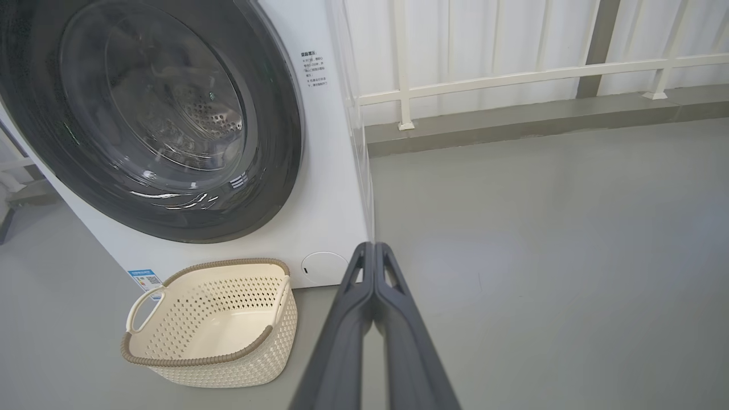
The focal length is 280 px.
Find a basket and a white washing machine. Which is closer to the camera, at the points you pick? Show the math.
Basket: at (213, 336), depth ≈ 58.9 cm
White washing machine: at (180, 111), depth ≈ 44.8 cm
Depths: 44.8 < 58.9
Answer: white washing machine
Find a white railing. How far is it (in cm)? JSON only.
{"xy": [669, 61], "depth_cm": 101.7}
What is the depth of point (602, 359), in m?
0.414
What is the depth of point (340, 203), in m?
0.500
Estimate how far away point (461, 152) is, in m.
1.096
